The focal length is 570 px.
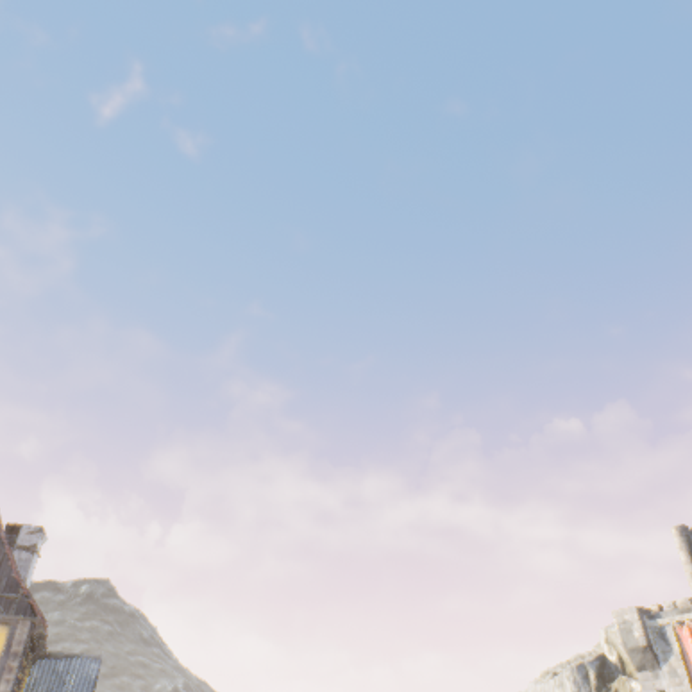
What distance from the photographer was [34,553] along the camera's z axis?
80.8ft

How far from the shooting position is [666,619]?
33.6 m

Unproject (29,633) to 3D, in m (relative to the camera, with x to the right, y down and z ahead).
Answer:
(-10.12, 8.99, 17.69)

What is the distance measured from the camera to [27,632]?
17.6 m

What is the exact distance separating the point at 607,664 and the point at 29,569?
1379 inches

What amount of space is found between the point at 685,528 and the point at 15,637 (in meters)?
38.2

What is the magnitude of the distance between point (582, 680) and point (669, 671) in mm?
6958

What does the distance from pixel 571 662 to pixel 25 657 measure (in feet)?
130

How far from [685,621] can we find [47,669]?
30.7m

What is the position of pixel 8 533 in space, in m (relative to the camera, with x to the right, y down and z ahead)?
(-12.41, 6.75, 20.01)

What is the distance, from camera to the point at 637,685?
36.3 m

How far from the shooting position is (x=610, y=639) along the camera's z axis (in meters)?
40.7

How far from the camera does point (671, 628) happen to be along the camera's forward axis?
3339 cm

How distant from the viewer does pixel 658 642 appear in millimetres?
33705

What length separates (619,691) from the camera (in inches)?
1475

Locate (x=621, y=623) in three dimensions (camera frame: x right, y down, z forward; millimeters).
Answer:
(14863, 15263, 35118)

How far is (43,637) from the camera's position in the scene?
18670 mm
